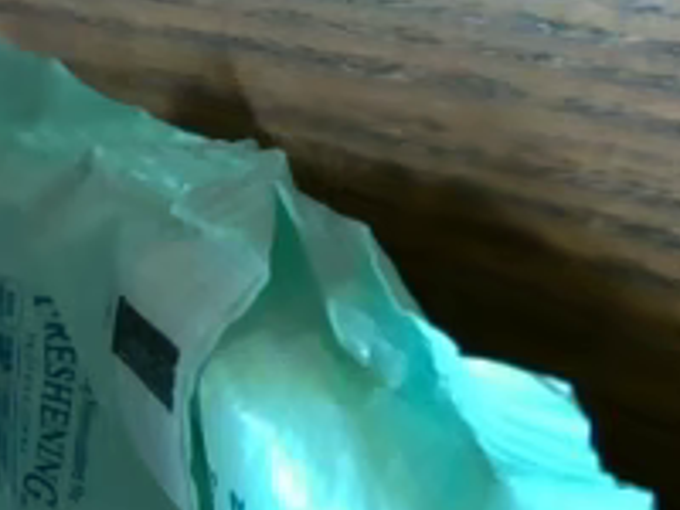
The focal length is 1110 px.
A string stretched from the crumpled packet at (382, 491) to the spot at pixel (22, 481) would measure 5 cm.
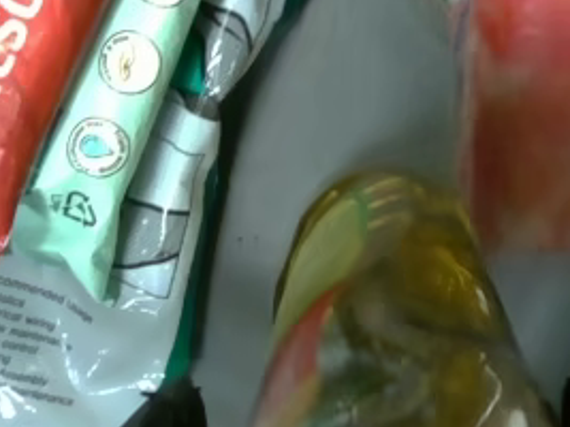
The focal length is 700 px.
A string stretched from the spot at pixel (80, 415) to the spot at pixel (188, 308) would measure 4 cm.
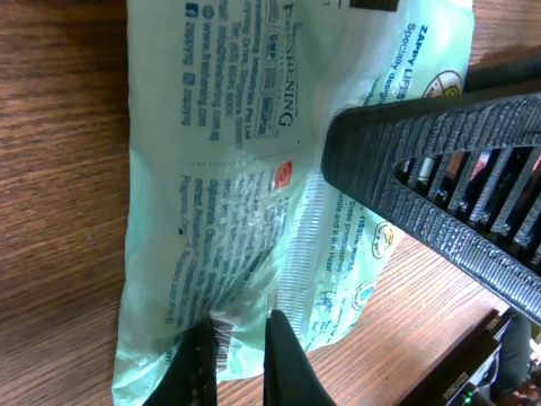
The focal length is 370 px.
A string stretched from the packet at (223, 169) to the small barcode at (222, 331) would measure 4 cm.
